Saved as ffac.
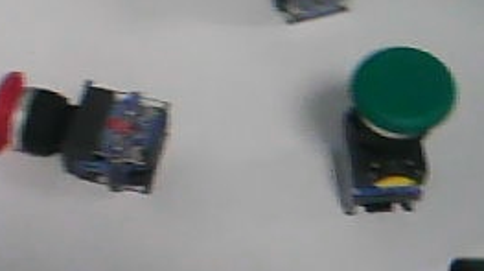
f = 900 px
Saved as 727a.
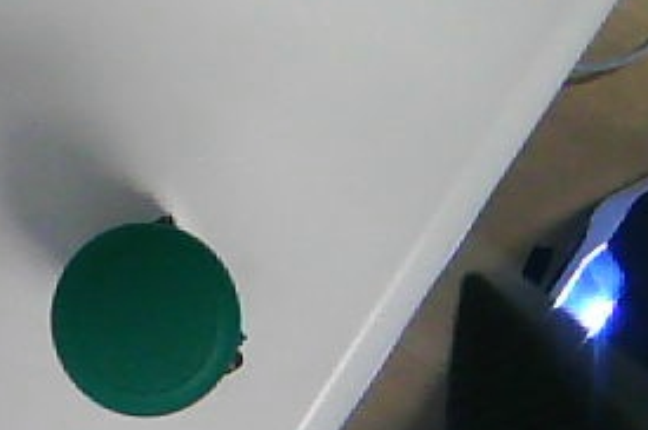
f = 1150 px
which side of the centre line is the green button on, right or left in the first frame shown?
right

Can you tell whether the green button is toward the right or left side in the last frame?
left

